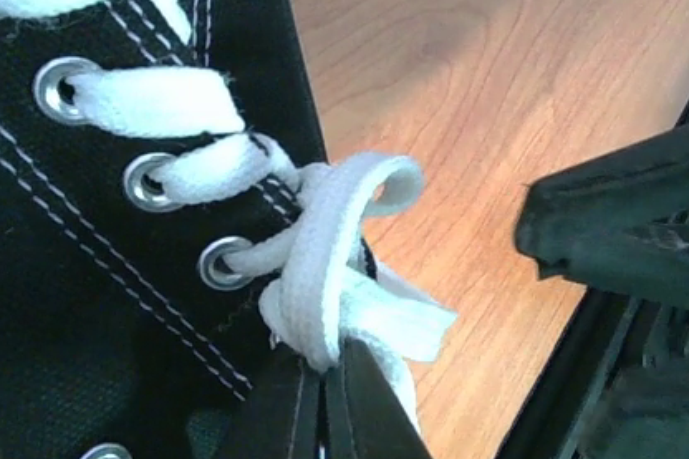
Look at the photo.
Question: Q: in the gripper frame, how should the end effector translate to align with the black sneaker @ 53,101?
a. left by 1.3 inches, up by 1.7 inches b. left by 1.3 inches, down by 1.7 inches c. right by 1.3 inches, down by 1.7 inches d. right by 1.3 inches, up by 1.7 inches
Answer: a

Question: Camera-to-black sneaker @ 53,101 range?
a. 6.7 inches b. 3.2 inches c. 4.6 inches d. 9.7 inches
Answer: b

